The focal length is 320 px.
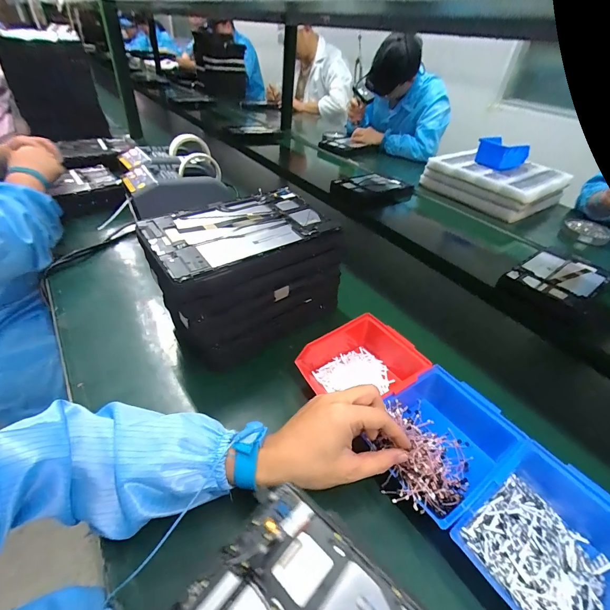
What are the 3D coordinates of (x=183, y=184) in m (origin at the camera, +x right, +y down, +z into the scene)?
(-0.239, -0.237, 0.641)

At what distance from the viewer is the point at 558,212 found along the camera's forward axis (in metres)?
1.099

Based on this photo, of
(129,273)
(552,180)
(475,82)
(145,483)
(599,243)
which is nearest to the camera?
(145,483)

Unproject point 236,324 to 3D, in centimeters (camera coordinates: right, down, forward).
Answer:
(-9.3, 2.6, 44.1)

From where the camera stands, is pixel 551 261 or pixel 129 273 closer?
pixel 129 273

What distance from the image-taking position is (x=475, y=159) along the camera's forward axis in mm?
1029

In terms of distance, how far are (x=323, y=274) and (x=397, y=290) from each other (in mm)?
521

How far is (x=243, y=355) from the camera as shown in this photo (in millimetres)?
481

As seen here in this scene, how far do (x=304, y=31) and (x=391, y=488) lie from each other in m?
1.990

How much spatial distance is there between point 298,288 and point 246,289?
0.305 ft

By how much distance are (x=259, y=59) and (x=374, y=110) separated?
1.407 m

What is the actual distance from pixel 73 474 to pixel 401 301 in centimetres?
85.8

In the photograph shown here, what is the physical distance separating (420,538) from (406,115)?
1.433m

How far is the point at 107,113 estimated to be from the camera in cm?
176.9

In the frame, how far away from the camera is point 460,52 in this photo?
1414 mm

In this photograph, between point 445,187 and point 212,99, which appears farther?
point 212,99

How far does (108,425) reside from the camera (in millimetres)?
314

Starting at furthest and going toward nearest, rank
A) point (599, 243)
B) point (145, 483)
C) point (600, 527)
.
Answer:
1. point (599, 243)
2. point (600, 527)
3. point (145, 483)

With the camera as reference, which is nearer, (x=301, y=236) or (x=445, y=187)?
(x=301, y=236)

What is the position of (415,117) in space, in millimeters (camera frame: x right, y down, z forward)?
(444, -749, 1300)

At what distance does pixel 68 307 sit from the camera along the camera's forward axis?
1.814 ft

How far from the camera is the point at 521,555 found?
30.2cm

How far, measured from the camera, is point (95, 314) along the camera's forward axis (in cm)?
55.3
